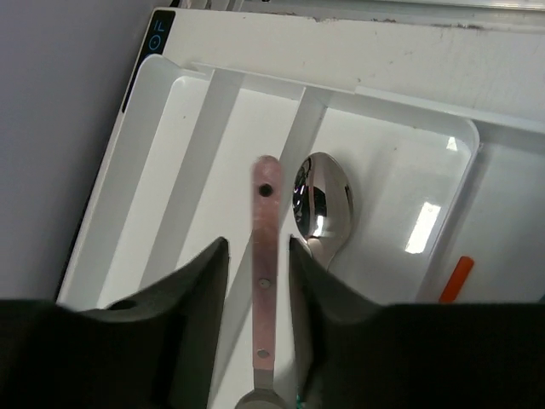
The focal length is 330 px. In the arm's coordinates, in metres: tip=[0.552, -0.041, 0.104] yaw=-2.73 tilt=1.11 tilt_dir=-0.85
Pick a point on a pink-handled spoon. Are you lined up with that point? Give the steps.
Pink-handled spoon: pixel (266, 212)
Spot straight below the gripper: (328, 249)
Offset right in the image ≈ 0.019 m (measured parallel to the ground, though from here the point appears left of the landing spot)
Offset up in the image ≈ 0.011 m
Image right, in the arm's axes = (cos(yaw), sin(yaw)) = (cos(-2.73), sin(-2.73)) = (-0.916, -0.400)
Image up, in the arm's axes = (-sin(yaw), cos(yaw)) = (0.400, -0.916)
Move = offset right * image right + offset up * image up = 0.019 * (-0.916, -0.400) + 0.011 * (0.400, -0.916) = (-0.013, -0.018) m
New position = tip + move = (0.552, -0.041) + (-0.013, -0.018) = (0.539, -0.059) m
Length of the move = sqrt((-0.013)^2 + (-0.018)^2) = 0.022 m
Lined up (within 0.02 m)? 0.022 >= 0.02, so no
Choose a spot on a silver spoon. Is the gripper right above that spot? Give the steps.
Silver spoon: pixel (322, 200)
Spot straight below the gripper: (328, 249)
Offset right in the image ≈ 0.006 m
Offset up in the image ≈ 0.028 m
Image right, in the arm's axes = (cos(yaw), sin(yaw)) = (cos(-2.73), sin(-2.73)) = (-0.916, -0.400)
Image up, in the arm's axes = (-sin(yaw), cos(yaw)) = (0.400, -0.916)
Move = offset right * image right + offset up * image up = 0.006 * (-0.916, -0.400) + 0.028 * (0.400, -0.916) = (0.006, -0.028) m
New position = tip + move = (0.552, -0.041) + (0.006, -0.028) = (0.558, -0.069) m
Length of the move = sqrt(0.006^2 + (-0.028)^2) = 0.029 m
Lined up (within 0.02 m)? 0.029 >= 0.02, so no
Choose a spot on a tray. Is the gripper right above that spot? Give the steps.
Tray: pixel (392, 170)
Spot straight below the gripper: (328, 249)
Offset right in the image ≈ 0.041 m
Offset up in the image ≈ 0.047 m
Image right, in the arm's axes = (cos(yaw), sin(yaw)) = (cos(-2.73), sin(-2.73)) = (-0.916, -0.400)
Image up, in the arm's axes = (-sin(yaw), cos(yaw)) = (0.400, -0.916)
Move = offset right * image right + offset up * image up = 0.041 * (-0.916, -0.400) + 0.047 * (0.400, -0.916) = (-0.019, -0.059) m
New position = tip + move = (0.552, -0.041) + (-0.019, -0.059) = (0.533, -0.100) m
Length of the move = sqrt((-0.019)^2 + (-0.059)^2) = 0.062 m
Lined up (within 0.02 m)? 0.062 >= 0.02, so no
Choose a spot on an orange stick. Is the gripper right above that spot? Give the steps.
Orange stick: pixel (457, 279)
Spot straight below the gripper: (328, 249)
Offset right in the image ≈ 0.073 m
Offset up in the image ≈ -0.017 m
Image right, in the arm's axes = (cos(yaw), sin(yaw)) = (cos(-2.73), sin(-2.73)) = (-0.916, -0.400)
Image up, in the arm's axes = (-sin(yaw), cos(yaw)) = (0.400, -0.916)
Move = offset right * image right + offset up * image up = 0.073 * (-0.916, -0.400) + (-0.017) * (0.400, -0.916) = (-0.074, -0.014) m
New position = tip + move = (0.552, -0.041) + (-0.074, -0.014) = (0.478, -0.055) m
Length of the move = sqrt((-0.074)^2 + (-0.014)^2) = 0.075 m
Lined up (within 0.02 m)? 0.075 >= 0.02, so no
